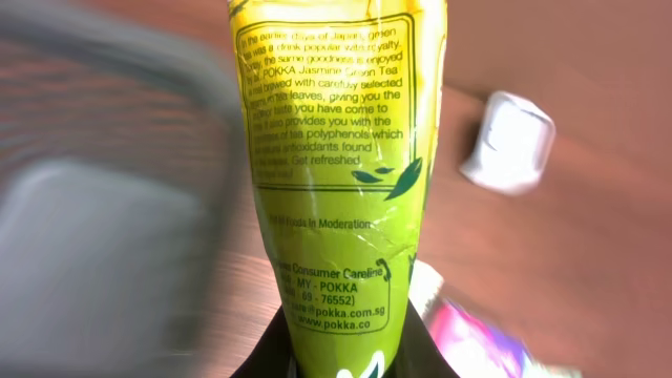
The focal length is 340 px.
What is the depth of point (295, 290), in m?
0.06
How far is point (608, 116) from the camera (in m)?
0.59
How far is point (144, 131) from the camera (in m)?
0.46
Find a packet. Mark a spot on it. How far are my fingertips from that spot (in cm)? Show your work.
Where the fingertips would meet: pixel (333, 310), depth ≈ 9.5 cm
Packet: pixel (339, 62), depth ≈ 5.9 cm
Forward = object depth - fingertip depth = 5.9 - 9.5 = -3.6 cm
Right of the fingertips ≈ 0.1 cm
Down from the fingertips ≈ -5.6 cm
Distance = √(forward² + right² + down²) = √((-3.6)² + 0.1² + (-5.6)²) = 6.7 cm
